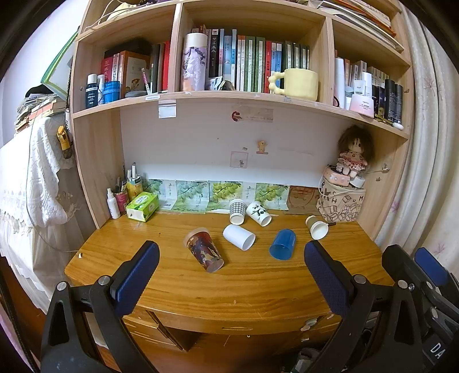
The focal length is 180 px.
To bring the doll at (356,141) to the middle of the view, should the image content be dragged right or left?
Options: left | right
left
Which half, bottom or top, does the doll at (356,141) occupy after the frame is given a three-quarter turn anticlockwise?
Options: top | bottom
bottom
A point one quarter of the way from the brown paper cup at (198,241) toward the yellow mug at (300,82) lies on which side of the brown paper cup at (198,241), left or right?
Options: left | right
right
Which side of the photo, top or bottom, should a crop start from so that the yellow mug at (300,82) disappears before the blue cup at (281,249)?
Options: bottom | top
top
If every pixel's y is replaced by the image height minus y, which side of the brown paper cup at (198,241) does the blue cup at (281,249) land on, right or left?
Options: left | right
right
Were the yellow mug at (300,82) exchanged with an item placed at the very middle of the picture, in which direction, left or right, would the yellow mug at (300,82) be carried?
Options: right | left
left
